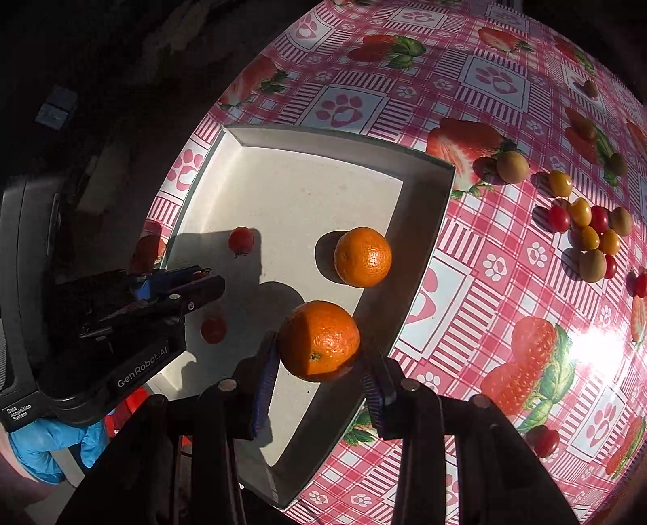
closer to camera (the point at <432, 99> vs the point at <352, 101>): The point at <432, 99>.
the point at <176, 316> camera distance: 124 millimetres.
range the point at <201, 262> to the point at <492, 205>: 264 millimetres.
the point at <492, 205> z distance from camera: 147 millimetres.
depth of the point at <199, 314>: 224 millimetres.
